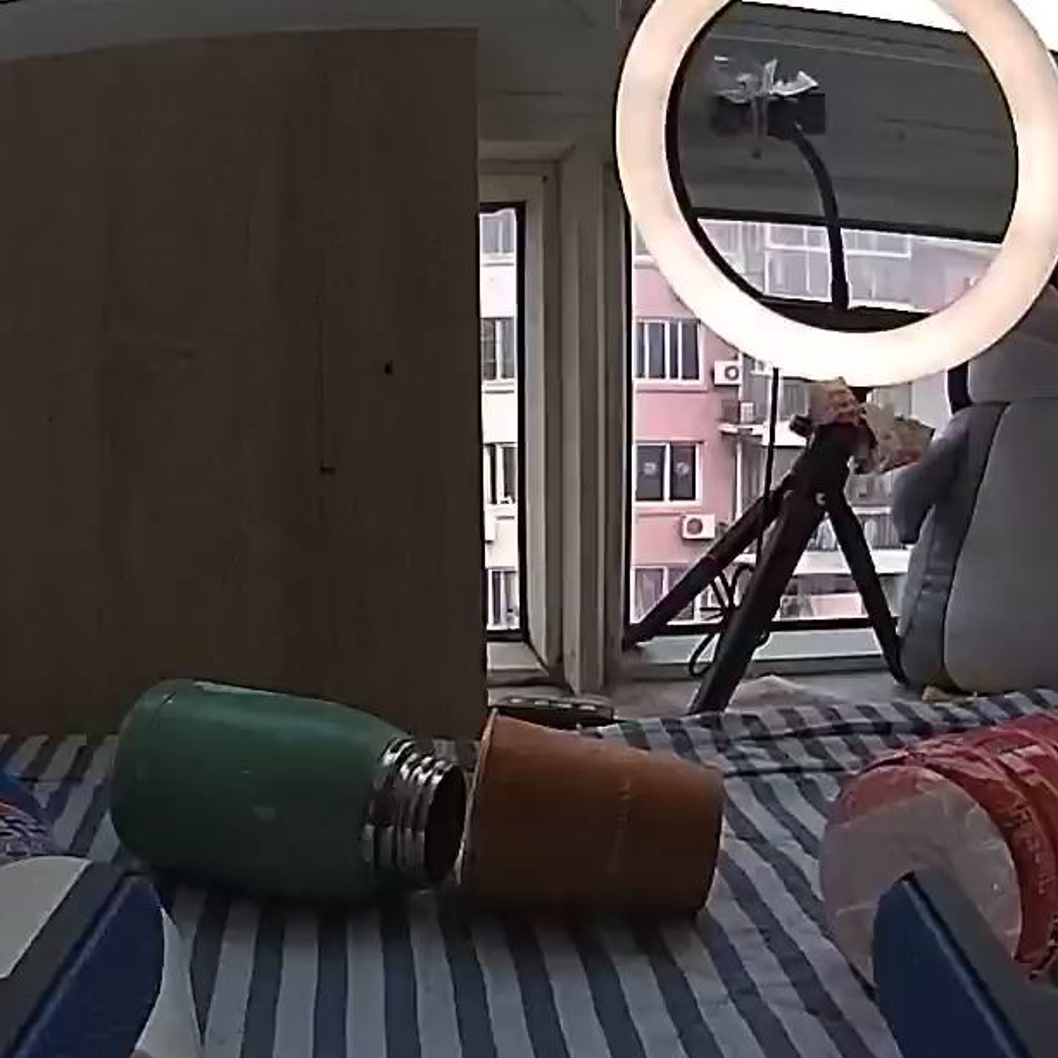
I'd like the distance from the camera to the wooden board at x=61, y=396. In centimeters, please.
I'd estimate 56 cm.
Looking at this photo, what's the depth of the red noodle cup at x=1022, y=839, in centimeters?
The depth is 27 cm.
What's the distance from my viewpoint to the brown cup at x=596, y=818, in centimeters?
The brown cup at x=596, y=818 sits about 35 cm away.
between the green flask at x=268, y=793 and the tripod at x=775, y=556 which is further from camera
My answer is the tripod.
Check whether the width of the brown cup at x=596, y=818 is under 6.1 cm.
No
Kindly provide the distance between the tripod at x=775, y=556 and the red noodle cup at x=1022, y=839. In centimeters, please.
My estimate is 33 cm.
